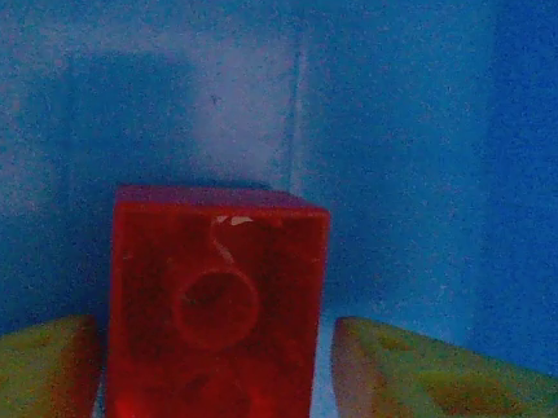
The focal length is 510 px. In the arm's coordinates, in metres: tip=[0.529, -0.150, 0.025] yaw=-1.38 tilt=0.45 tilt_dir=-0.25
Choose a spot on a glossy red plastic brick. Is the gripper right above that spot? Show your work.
Glossy red plastic brick: pixel (219, 269)
Where the gripper would land: (212, 343)
Gap right in the image ≈ -0.003 m
Gap up in the image ≈ 0.020 m
Image right, in the arm's axes = (cos(yaw), sin(yaw)) = (cos(-1.38), sin(-1.38)) = (0.190, -0.982)
Image up, in the arm's axes = (-sin(yaw), cos(yaw)) = (0.982, 0.190)
Move = gap right × image right + gap up × image up = -0.003 × (0.190, -0.982) + 0.020 × (0.982, 0.190) = (0.019, 0.007) m
New position = tip + move = (0.529, -0.150) + (0.019, 0.007) = (0.548, -0.143) m
Length of the move = √(0.019² + 0.007²) = 0.02025 m
Lined up (within 0.02 m)? 0.02025 ≥ 0.02, so no
